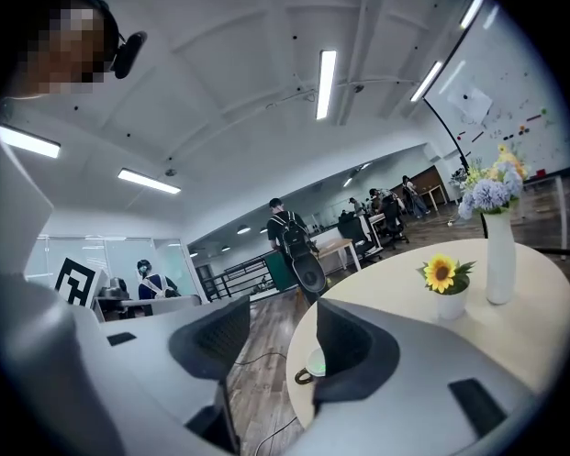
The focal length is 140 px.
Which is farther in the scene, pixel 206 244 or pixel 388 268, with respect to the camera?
pixel 206 244

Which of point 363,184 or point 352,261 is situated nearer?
point 352,261

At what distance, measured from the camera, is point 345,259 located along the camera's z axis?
9.014 ft

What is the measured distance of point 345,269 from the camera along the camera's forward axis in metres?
2.693

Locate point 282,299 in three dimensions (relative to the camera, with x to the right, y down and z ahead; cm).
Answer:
(-5.4, 142.8, 256.9)

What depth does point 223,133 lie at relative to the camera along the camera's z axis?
7.850 ft

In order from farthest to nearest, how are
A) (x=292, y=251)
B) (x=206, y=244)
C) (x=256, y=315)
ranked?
(x=206, y=244) → (x=256, y=315) → (x=292, y=251)

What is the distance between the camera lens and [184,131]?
1899mm

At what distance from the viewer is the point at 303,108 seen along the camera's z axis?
7.850 ft

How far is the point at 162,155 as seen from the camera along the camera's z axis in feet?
6.756

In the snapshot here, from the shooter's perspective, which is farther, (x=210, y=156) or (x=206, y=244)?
(x=206, y=244)

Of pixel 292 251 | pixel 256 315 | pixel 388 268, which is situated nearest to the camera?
pixel 388 268

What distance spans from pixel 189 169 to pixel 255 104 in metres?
2.120

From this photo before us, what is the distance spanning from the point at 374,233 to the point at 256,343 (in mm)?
2996

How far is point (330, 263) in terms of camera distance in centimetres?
282.3

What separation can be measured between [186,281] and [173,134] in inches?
130.27

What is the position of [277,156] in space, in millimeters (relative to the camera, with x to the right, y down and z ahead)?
(-175, -1727, 3117)

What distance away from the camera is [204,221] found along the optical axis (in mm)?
3289

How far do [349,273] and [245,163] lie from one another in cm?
339.1

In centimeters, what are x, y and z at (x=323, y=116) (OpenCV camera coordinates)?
(64.3, -185.2, 190.7)

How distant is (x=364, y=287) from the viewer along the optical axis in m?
0.603

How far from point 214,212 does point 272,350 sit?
3140mm

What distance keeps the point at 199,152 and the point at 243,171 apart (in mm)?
1105
